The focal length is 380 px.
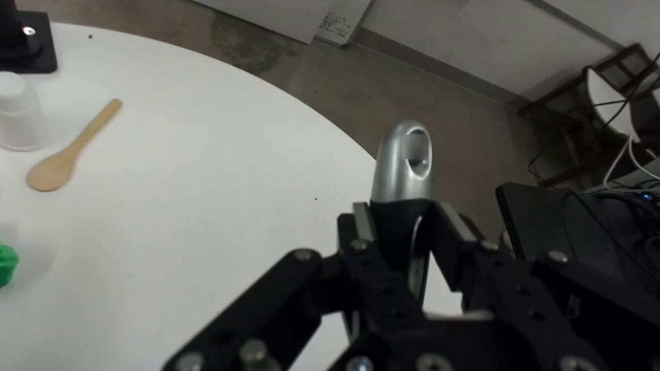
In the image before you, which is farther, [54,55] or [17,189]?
[54,55]

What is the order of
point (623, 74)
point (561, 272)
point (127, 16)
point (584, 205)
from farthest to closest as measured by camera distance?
point (623, 74), point (127, 16), point (584, 205), point (561, 272)

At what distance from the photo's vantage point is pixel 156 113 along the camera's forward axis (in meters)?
0.459

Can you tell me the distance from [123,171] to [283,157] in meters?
0.188

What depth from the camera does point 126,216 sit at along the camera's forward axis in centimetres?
38.6

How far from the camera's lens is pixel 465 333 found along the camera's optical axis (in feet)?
0.300

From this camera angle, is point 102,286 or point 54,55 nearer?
point 102,286

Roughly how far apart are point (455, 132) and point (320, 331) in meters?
1.891

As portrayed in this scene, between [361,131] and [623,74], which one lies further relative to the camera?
[623,74]

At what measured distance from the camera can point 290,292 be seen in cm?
10.1

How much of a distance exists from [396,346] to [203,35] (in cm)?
178.8

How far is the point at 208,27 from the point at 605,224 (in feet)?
5.300

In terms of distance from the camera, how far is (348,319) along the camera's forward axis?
123 millimetres

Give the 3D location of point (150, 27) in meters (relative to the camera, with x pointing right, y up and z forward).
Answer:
(-0.722, 0.639, 1.532)

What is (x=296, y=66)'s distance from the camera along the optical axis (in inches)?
70.73

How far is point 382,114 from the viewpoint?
1.899 metres

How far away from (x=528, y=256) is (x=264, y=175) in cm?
42.4

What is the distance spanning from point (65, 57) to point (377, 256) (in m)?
0.488

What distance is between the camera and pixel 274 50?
5.837ft

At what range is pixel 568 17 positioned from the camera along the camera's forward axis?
188.7cm

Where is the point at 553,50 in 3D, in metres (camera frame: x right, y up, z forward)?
(1.206, 0.730, 2.045)

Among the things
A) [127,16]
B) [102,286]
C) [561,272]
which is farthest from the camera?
[127,16]

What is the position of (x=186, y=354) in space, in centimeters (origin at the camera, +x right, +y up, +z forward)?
(-3.0, -3.6, 8.1)
